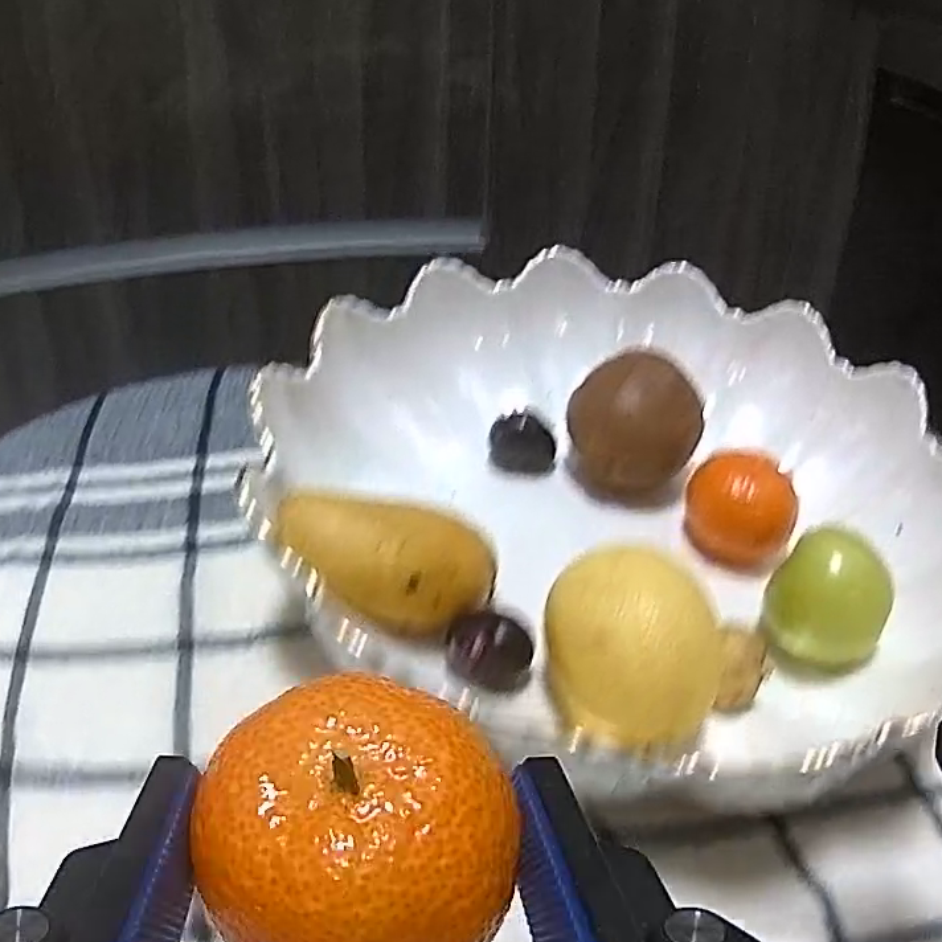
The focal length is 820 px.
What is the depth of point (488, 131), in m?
0.680
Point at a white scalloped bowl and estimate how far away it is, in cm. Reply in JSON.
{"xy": [397, 401], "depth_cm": 34.2}
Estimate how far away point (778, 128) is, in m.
0.669
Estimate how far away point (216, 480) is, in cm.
36.3
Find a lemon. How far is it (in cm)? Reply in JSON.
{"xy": [631, 629], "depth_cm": 21.9}
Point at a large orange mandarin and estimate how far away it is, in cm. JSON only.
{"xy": [352, 831], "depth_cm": 9.5}
